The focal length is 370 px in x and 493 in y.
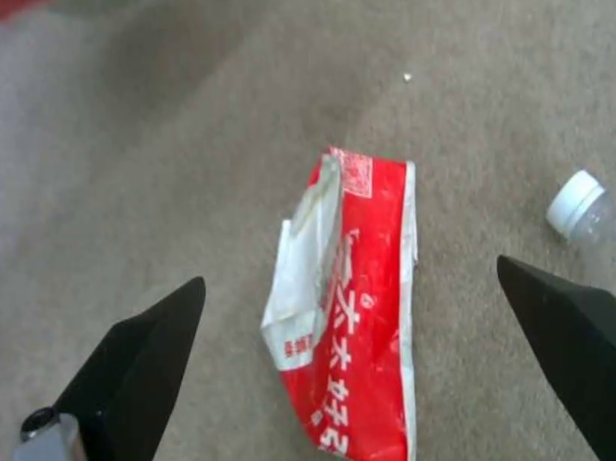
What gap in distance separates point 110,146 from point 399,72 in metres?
0.257

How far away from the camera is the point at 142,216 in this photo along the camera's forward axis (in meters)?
0.295

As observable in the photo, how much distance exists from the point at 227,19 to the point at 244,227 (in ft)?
0.606

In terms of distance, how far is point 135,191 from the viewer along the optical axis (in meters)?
0.305

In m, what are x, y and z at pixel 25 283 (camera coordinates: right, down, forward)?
(-0.213, 0.030, 0.284)

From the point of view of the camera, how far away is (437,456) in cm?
20.9

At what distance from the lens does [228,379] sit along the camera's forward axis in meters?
0.240

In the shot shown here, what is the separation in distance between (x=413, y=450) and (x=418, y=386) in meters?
0.031

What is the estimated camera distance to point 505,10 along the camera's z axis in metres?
0.337

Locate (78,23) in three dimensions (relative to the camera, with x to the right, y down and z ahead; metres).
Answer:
(-0.241, -0.164, 0.396)

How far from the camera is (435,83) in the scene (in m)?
0.313

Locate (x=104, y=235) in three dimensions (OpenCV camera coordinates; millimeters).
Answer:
(-159, 3, 292)

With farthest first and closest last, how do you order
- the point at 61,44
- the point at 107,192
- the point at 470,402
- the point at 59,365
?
1. the point at 61,44
2. the point at 107,192
3. the point at 59,365
4. the point at 470,402

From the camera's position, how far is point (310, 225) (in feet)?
0.793

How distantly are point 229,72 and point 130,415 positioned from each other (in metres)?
0.299

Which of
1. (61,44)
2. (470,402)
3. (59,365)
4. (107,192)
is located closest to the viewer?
(470,402)

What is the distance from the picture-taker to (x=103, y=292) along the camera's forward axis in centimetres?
27.4

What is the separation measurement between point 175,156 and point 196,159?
0.76 inches

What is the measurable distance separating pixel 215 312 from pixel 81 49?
272mm

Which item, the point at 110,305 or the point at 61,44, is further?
the point at 61,44

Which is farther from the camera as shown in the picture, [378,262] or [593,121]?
[593,121]

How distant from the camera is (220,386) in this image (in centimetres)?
23.9

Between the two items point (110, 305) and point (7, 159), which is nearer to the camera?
point (110, 305)
